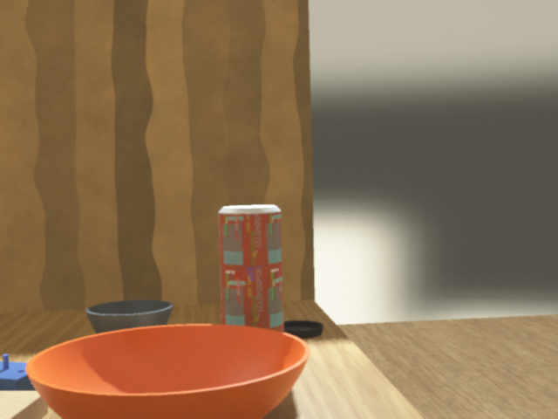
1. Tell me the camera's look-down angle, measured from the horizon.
2 deg
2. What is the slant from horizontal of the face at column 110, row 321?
72 deg
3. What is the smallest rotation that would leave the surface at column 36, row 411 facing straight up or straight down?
90 deg
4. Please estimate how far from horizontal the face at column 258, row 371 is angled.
49 deg
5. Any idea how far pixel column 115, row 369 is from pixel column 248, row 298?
12 centimetres
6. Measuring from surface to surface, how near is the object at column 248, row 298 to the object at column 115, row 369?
4 centimetres
